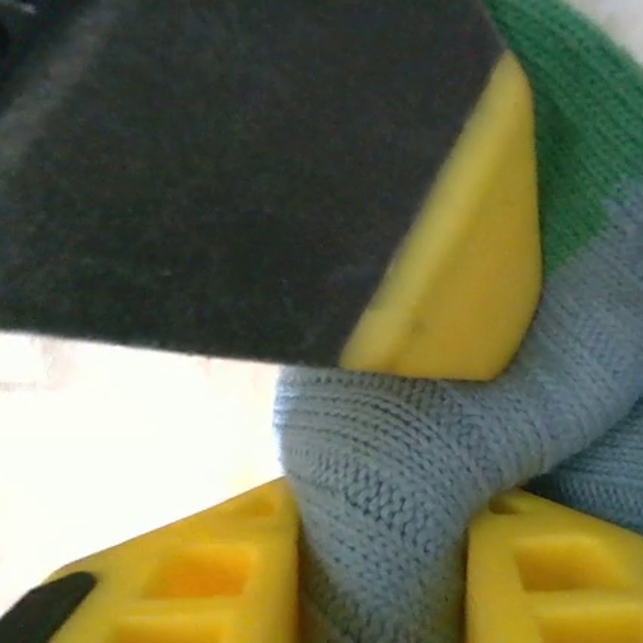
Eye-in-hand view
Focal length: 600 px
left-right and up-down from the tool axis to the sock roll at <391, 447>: 1 mm right, 25 mm up
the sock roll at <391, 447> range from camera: 69 mm
